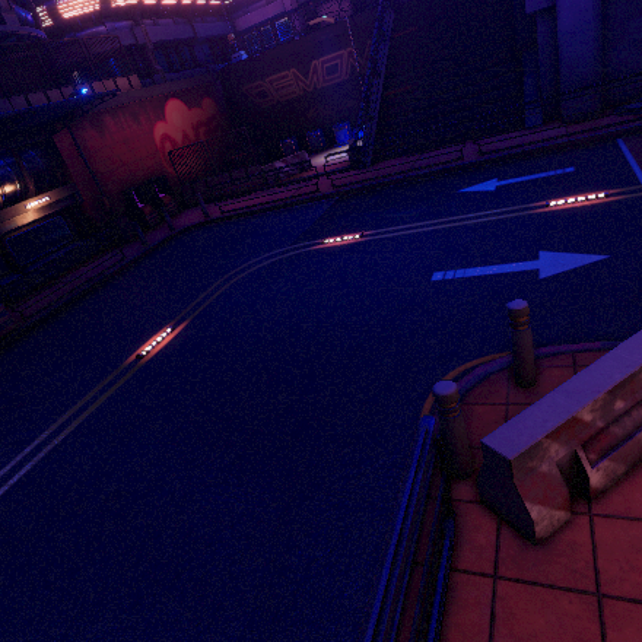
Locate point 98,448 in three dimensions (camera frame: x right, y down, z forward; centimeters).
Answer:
(-357, 205, 731)

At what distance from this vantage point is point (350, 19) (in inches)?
1017

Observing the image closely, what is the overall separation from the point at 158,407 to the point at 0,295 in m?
13.3

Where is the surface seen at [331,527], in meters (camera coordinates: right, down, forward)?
(0.11, 2.14, 4.75)

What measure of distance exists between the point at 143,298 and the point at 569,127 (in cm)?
1451

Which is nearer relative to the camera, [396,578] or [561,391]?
[396,578]

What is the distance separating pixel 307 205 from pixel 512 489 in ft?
51.0

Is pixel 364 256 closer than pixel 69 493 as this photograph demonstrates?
No

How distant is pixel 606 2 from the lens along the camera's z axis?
50.0ft

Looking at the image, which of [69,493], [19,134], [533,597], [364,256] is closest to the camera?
[533,597]

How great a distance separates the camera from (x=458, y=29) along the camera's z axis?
21875 mm

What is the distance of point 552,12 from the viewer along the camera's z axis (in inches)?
622

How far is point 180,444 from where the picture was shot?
22.2 ft

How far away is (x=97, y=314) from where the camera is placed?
13668 mm

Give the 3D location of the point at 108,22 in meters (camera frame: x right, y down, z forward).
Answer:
(-10.69, -14.91, 23.64)

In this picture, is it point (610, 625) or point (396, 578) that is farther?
point (610, 625)

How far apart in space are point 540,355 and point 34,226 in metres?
20.3

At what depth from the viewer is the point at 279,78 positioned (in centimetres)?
2872

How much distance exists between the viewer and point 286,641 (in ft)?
12.7

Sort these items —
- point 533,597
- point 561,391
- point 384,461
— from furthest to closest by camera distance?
point 384,461
point 561,391
point 533,597

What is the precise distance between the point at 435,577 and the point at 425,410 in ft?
7.69

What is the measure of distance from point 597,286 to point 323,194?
12.1 metres

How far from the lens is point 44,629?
15.2 ft
